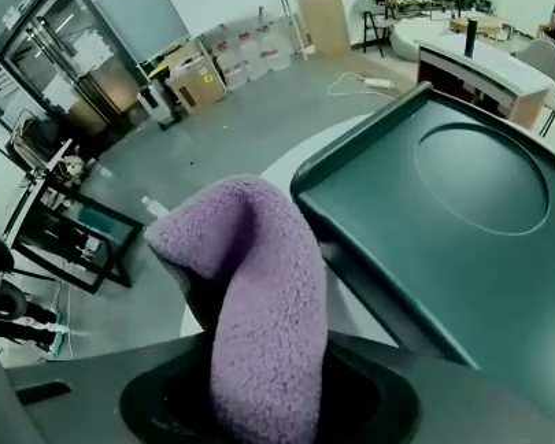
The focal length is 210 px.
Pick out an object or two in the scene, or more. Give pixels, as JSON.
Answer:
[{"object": "cloth", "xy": [259, 311]}, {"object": "box", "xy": [502, 243]}]

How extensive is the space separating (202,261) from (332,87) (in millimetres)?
1996

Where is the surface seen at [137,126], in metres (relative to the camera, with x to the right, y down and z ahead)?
(-2.350, -1.633, 2.915)

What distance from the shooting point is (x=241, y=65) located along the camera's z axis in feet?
6.768

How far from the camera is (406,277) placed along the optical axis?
0.260 ft

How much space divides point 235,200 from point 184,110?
9.732 feet

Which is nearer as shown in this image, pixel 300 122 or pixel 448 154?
pixel 448 154

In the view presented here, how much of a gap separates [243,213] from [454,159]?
0.121 meters

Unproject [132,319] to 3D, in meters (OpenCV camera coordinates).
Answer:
(-0.865, 0.583, 1.001)

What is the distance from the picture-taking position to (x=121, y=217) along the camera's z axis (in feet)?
3.918

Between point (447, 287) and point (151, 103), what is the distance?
2.849m

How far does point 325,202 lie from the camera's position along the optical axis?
4.32 inches

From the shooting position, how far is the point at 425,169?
0.100m

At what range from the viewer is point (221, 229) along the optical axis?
81 millimetres

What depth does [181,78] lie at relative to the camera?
6.145 feet

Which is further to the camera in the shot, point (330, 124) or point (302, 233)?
point (330, 124)

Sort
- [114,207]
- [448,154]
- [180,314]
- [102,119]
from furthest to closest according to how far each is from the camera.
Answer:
[102,119] → [114,207] → [180,314] → [448,154]

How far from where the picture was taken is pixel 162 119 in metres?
2.197
